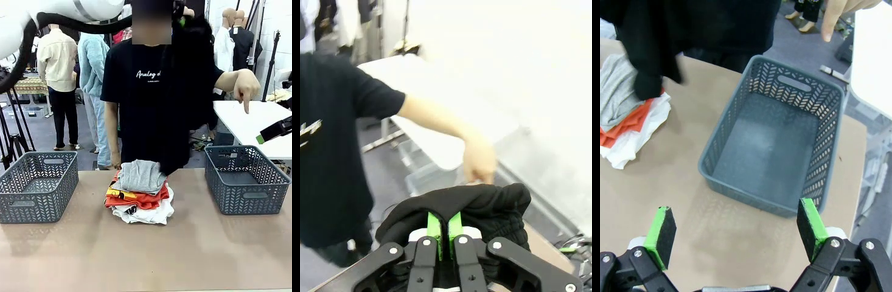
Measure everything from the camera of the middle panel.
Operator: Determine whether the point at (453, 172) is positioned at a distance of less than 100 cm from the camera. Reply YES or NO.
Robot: NO
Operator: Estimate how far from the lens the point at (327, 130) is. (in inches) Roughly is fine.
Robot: 19
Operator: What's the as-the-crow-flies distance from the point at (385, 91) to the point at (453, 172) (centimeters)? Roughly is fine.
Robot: 151
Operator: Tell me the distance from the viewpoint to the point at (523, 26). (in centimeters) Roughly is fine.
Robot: 140
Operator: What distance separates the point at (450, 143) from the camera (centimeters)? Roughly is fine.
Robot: 108
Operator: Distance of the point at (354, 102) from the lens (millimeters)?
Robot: 548
